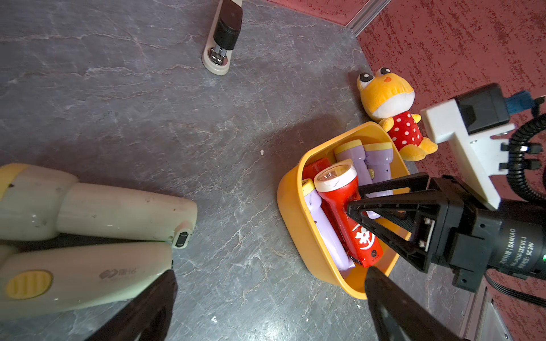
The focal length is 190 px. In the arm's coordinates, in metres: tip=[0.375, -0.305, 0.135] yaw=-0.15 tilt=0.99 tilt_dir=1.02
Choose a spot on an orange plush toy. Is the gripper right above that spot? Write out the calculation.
Orange plush toy: pixel (387, 94)
Spot straight below the gripper: (209, 268)
Gap right in the picture ≈ 0.303 m
Gap up in the picture ≈ 0.294 m
Picture right, in the arm's axes = (cos(yaw), sin(yaw)) = (cos(-0.15), sin(-0.15)) = (0.989, -0.149)
Picture up, in the arm's axes = (-sin(yaw), cos(yaw)) = (0.149, 0.989)
Move = gap right * picture right + gap up * picture up = 0.303 * (0.989, -0.149) + 0.294 * (0.149, 0.989) = (0.343, 0.246) m
New position = tip + move = (0.375, -0.305) + (0.343, 0.246) = (0.718, -0.059) m
Length of the move = sqrt(0.343^2 + 0.246^2) = 0.422 m
Lined up (within 0.02 m)? 0.422 >= 0.02, so no
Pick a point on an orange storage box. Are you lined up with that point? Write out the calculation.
Orange storage box: pixel (368, 133)
Spot straight below the gripper: (209, 268)
Gap right in the picture ≈ 0.233 m
Gap up in the picture ≈ 0.193 m
Picture right, in the arm's axes = (cos(yaw), sin(yaw)) = (cos(-0.15), sin(-0.15)) = (0.989, -0.149)
Picture up, in the arm's axes = (-sin(yaw), cos(yaw)) = (0.149, 0.989)
Move = gap right * picture right + gap up * picture up = 0.233 * (0.989, -0.149) + 0.193 * (0.149, 0.989) = (0.259, 0.156) m
New position = tip + move = (0.375, -0.305) + (0.259, 0.156) = (0.634, -0.149) m
Length of the move = sqrt(0.259^2 + 0.156^2) = 0.302 m
Lined up (within 0.02 m)? 0.302 >= 0.02, so no
